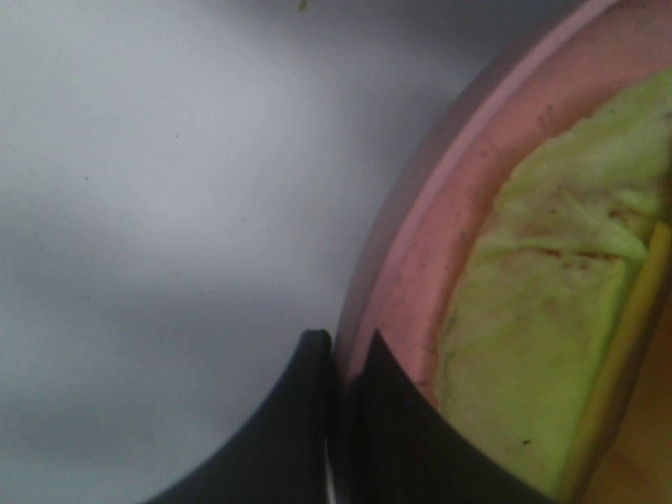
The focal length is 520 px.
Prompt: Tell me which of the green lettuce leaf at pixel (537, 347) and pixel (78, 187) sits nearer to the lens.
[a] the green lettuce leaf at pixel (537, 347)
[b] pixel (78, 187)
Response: a

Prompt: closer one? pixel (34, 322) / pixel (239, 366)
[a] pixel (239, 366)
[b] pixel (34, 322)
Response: b

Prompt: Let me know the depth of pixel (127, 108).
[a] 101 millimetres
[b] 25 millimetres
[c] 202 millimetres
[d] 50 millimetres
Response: c

